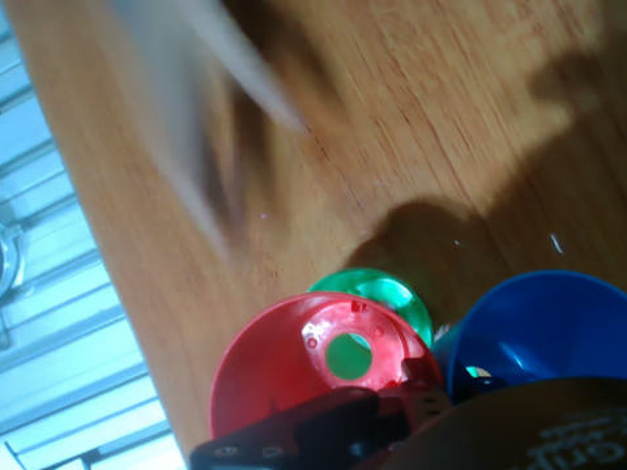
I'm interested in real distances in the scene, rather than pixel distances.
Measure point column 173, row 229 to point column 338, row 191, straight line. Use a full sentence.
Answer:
The real-world distance between point column 173, row 229 and point column 338, row 191 is approximately 12.3 cm.
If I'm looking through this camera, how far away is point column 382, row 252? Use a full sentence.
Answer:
The distance between the lens and point column 382, row 252 is 38.9 cm.
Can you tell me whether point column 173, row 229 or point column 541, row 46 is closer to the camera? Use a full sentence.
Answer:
Between point column 173, row 229 and point column 541, row 46, the one more in the foreground is point column 541, row 46.
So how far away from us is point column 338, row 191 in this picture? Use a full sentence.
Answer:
The z-distance from the camera to point column 338, row 191 is 39.6 cm.
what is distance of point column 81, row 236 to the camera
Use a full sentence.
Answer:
The distance between the lens and point column 81, row 236 is 44.5 cm.
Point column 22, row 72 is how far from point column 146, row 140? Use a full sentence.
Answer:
The straight-line distance between point column 146, row 140 and point column 22, row 72 is 11.6 cm.
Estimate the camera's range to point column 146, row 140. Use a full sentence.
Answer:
Point column 146, row 140 sits 42.9 cm from the camera.
